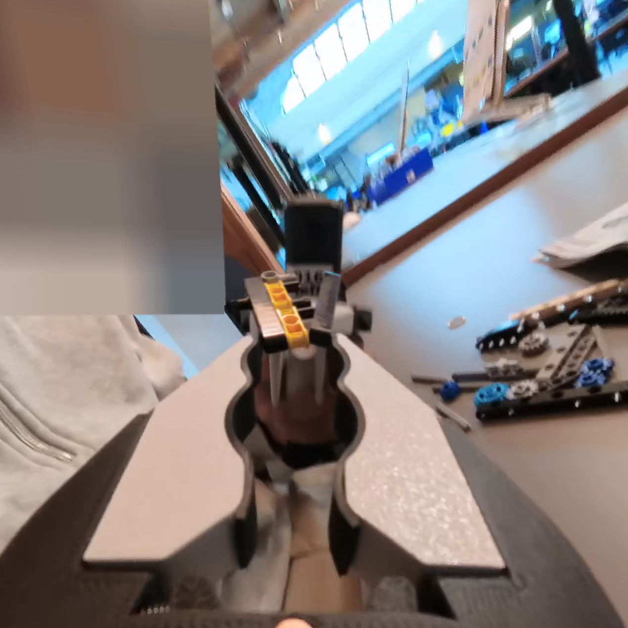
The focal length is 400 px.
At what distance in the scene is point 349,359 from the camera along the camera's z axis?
11.4cm

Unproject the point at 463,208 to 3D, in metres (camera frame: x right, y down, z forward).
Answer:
(0.286, -0.193, 0.822)

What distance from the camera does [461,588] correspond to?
0.055 meters

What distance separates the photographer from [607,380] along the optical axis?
0.209 m

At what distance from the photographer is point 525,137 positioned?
3.279 feet

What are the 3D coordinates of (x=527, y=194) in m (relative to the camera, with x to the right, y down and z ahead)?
(0.321, -0.171, 0.650)

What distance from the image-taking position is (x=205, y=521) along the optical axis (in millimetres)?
63

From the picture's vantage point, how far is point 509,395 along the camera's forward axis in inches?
9.12

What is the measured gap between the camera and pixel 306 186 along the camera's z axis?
6.187 feet

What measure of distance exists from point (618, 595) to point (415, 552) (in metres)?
0.113

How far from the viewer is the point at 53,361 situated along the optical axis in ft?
0.825

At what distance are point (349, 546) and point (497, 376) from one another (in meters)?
0.215

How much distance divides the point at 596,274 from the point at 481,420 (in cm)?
16.4

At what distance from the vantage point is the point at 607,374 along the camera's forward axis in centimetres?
20.8

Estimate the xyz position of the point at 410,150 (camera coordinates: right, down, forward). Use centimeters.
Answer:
(49.0, -80.6, 222.3)
